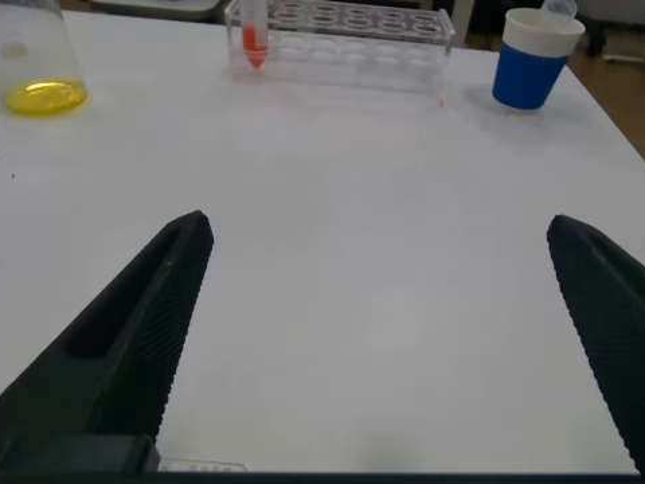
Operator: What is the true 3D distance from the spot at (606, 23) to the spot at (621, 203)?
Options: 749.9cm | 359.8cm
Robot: 359.8cm
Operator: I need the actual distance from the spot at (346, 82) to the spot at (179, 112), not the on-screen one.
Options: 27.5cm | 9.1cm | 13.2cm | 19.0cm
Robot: 19.0cm
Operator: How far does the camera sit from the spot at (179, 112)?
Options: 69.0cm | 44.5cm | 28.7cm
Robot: 44.5cm
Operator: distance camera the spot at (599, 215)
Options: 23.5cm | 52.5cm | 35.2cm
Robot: 35.2cm
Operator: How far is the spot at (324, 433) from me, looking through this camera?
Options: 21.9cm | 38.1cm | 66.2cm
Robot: 21.9cm
